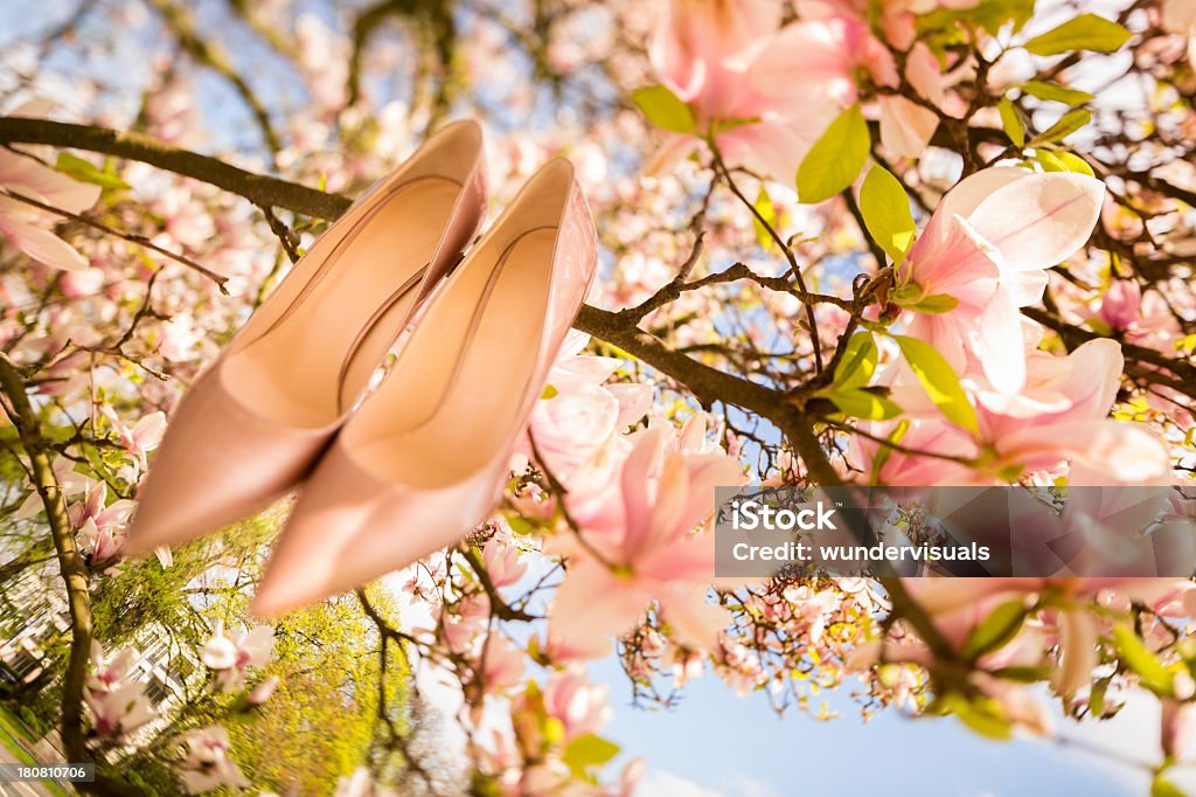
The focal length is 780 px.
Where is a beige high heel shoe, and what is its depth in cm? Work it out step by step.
Location: (444, 404)
Endpoints: (276, 612), (584, 200)
Size in the image = sqrt((584 - 276)^2 + (612 - 200)^2) = 514 px
Physical size ≈ 21.9 cm
Distance from the camera = focal length * physical size / size in the image = 780 * 21.9 / 514 = 33.2 cm
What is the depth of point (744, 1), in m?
0.206
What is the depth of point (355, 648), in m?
0.365
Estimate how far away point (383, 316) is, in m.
0.382
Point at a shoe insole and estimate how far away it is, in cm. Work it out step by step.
Location: (461, 371)
Endpoints: (393, 479), (550, 228)
Size in the image = sqrt((550 - 393)^2 + (479 - 228)^2) = 296 px
Physical size ≈ 13.8 cm
Distance from the camera = focal length * physical size / size in the image = 780 * 13.8 / 296 = 36.4 cm
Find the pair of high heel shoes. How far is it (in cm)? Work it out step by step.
Location: (425, 395)
Endpoints: (134, 553), (568, 165)
Size in the image = sqrt((568 - 134)^2 + (553 - 165)^2) = 582 px
Physical size ≈ 25.5 cm
Distance from the camera = focal length * physical size / size in the image = 780 * 25.5 / 582 = 34.2 cm
